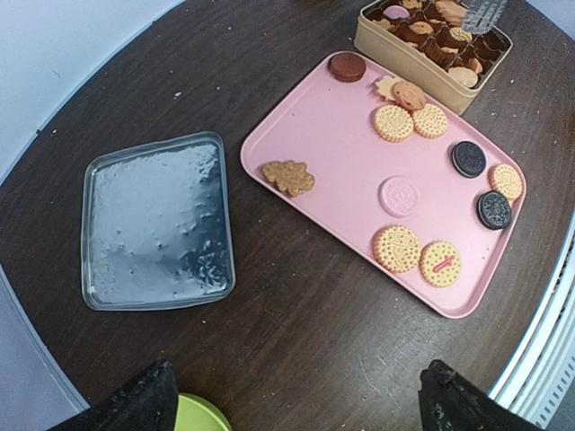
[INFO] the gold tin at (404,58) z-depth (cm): 31.9
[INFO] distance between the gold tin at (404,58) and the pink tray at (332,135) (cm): 13.9
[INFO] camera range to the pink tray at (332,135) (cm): 32.9
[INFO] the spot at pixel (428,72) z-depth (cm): 30.7
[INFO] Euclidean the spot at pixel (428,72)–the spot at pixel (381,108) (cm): 7.7
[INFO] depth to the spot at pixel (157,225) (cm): 30.5
